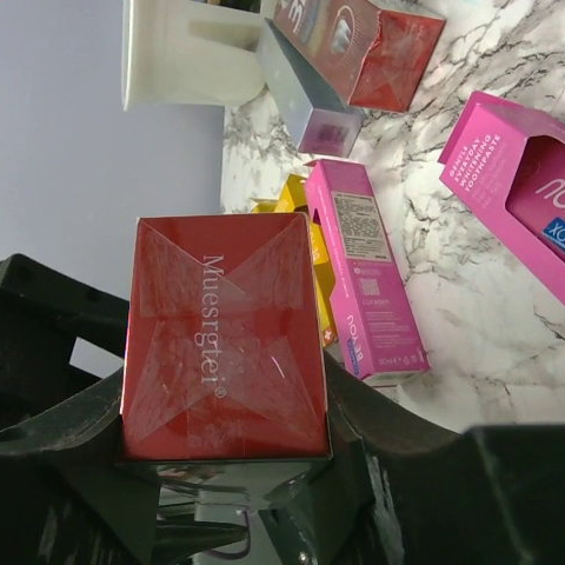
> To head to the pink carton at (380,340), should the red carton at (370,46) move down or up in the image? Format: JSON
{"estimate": "down"}
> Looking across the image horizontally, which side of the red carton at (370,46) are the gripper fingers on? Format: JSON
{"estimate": "left"}
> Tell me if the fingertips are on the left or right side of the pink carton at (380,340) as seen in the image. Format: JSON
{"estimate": "left"}
